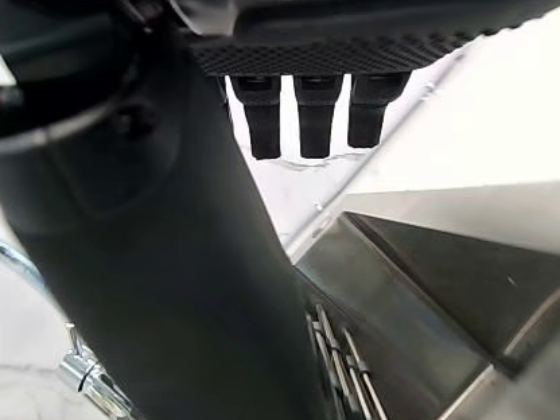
**Question:** In this picture, how far from the camera is the point at 409,140?
**Answer:** 50.2 centimetres

**Question:** What's the depth to the point at 290,191?
**Answer:** 53.6 centimetres

**Question:** Does the point at 296,412 or the point at 362,24 sit farther from the camera?
**Answer:** the point at 296,412

**Question:** checking depth order, the point at 73,50 or the point at 454,400 nearer the camera?
**Answer:** the point at 73,50

**Question:** i need the depth for the point at 440,31
**Answer:** 6.0 centimetres

